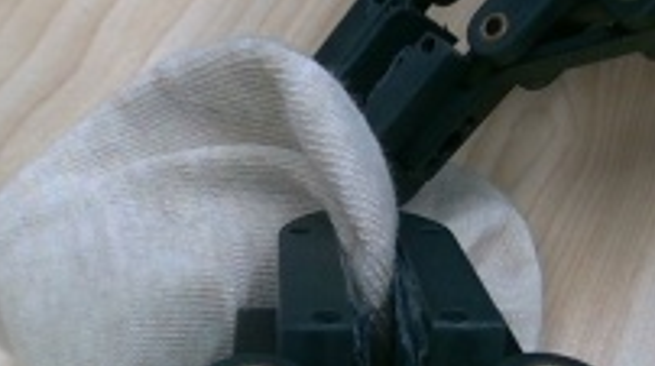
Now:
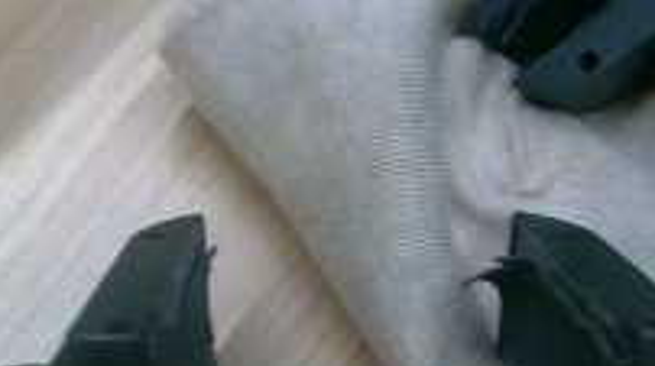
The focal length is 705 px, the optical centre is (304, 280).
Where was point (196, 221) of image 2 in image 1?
out of view
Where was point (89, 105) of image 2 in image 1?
out of view
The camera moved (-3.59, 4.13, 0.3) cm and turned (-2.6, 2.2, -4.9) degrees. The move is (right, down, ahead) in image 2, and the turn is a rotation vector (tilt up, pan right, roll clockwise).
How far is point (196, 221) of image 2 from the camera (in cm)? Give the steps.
Same point in image 1: out of view, so can't triangulate
Depth by eye: about 9.6 cm
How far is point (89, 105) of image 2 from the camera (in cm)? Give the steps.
Same point in image 1: out of view, so can't triangulate
Depth by eye: about 13.3 cm
